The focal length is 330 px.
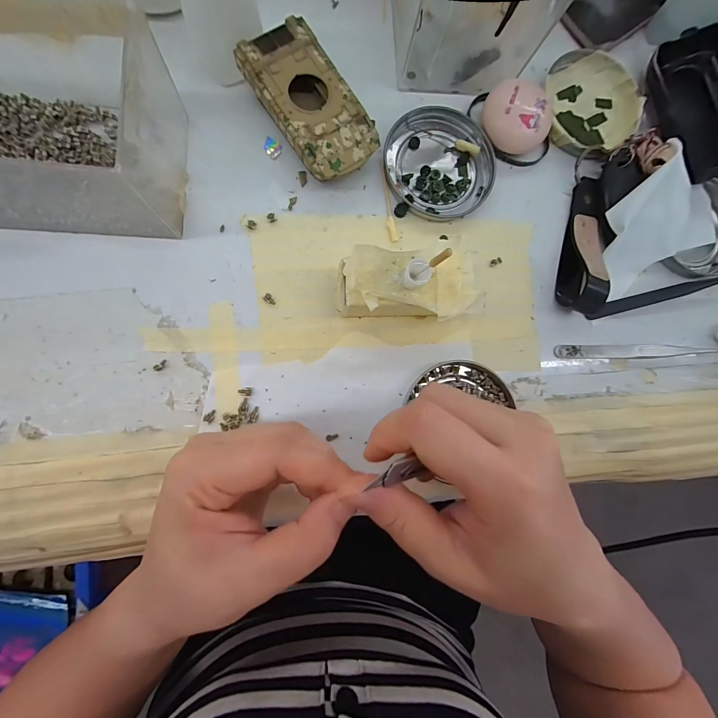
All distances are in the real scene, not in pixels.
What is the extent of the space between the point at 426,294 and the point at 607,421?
165 mm

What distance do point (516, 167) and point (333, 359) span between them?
199 mm

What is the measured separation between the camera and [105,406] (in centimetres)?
20.0

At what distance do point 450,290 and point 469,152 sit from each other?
0.384 feet

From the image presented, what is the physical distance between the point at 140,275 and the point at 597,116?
0.357 metres

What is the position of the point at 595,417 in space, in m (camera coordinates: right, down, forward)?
(0.169, 0.042, 0.234)

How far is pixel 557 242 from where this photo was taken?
0.245 meters

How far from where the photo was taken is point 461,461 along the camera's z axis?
0.118 m

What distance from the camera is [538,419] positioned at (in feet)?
0.479

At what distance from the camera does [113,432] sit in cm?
19.8

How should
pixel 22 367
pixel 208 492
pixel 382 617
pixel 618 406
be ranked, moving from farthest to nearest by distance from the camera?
pixel 382 617 → pixel 618 406 → pixel 22 367 → pixel 208 492

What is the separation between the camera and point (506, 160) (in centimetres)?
24.3

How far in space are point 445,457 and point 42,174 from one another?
0.894ft

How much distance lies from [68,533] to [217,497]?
130mm

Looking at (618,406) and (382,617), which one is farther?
(382,617)

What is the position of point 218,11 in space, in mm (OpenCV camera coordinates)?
(-79, -195, 184)

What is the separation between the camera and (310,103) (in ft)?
0.718

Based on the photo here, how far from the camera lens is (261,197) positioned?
220 mm

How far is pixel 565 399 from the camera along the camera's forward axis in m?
0.236

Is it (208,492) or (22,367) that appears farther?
(22,367)

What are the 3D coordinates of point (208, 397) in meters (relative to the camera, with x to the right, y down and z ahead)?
(-0.095, 0.024, 0.206)

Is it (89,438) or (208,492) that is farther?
(89,438)

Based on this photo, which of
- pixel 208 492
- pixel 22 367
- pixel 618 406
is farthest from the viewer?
pixel 618 406
